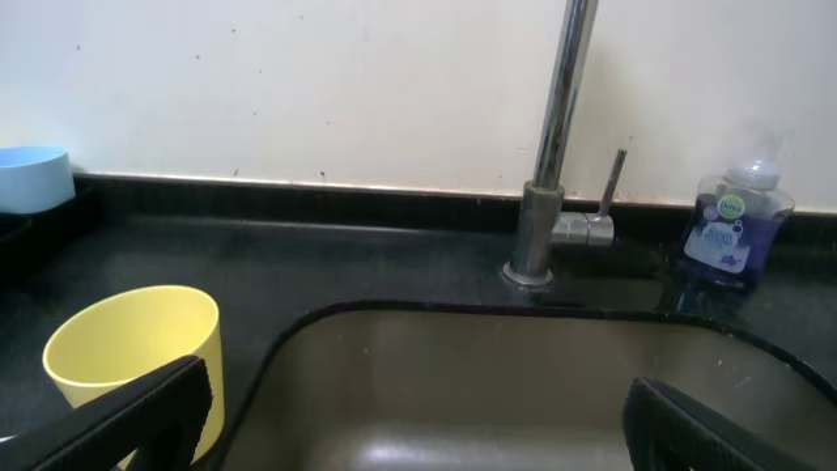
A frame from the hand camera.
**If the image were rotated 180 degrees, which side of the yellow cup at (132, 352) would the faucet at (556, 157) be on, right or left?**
left

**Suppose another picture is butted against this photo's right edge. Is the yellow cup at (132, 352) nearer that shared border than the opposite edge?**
no

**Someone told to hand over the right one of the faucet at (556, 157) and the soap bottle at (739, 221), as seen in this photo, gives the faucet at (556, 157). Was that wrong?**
yes

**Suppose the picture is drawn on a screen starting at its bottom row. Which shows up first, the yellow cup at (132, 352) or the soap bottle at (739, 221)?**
the yellow cup

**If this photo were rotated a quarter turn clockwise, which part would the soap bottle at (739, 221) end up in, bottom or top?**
bottom

